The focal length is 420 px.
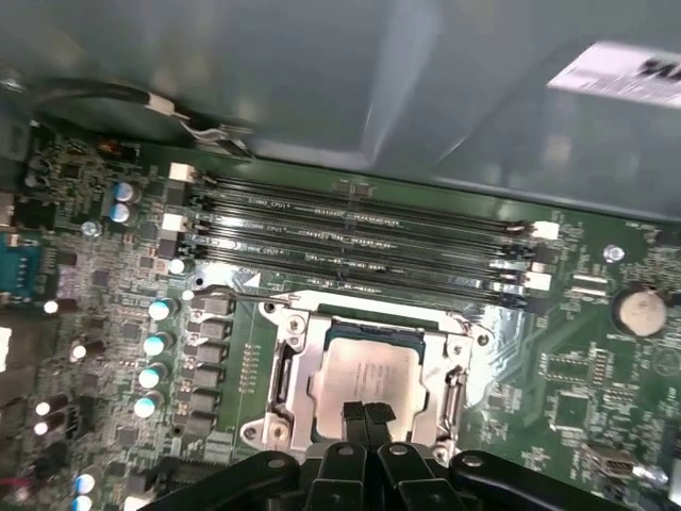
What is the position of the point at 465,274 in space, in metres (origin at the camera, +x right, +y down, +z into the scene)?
(0.055, 0.006, 0.183)

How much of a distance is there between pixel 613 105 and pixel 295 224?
4.83 inches

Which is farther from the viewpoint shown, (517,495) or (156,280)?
(156,280)

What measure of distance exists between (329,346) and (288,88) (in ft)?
0.340

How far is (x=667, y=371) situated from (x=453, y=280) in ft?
0.347

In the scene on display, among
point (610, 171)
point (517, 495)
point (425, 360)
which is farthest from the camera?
point (425, 360)

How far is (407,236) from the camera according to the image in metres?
0.183

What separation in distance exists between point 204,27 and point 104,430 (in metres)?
0.172

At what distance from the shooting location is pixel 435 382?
0.178 m

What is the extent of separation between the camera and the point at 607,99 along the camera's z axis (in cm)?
8.5

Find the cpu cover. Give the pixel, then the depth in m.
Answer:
[303, 375], 0.177 m

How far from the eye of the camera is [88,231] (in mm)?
180

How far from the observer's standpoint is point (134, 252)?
0.183 m

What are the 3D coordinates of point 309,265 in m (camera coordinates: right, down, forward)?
(-0.012, 0.002, 0.183)

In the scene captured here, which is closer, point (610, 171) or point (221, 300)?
point (610, 171)

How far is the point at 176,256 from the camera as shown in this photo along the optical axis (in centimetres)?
16.6

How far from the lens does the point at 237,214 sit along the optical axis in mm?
181

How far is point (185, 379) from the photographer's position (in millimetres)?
183
